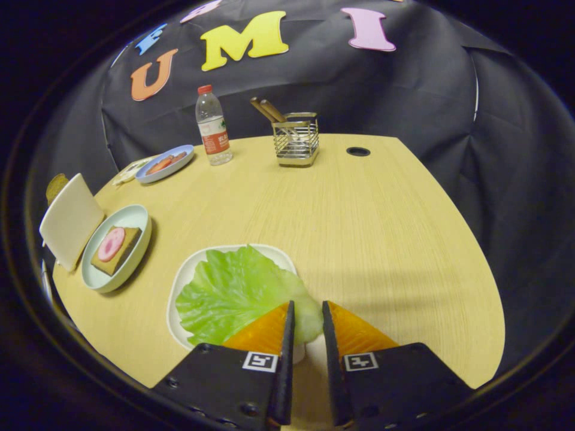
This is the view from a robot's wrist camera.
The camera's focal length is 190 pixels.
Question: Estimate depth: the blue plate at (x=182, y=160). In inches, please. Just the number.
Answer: 18.0

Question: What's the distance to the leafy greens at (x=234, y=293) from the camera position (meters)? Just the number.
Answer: 0.152

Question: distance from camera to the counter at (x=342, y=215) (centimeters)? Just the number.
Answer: 24.6

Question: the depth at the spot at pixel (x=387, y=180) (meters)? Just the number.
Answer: 0.304

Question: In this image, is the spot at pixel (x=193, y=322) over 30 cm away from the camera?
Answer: Nope

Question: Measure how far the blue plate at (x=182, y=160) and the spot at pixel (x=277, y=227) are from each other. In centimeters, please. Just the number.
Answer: 40.1

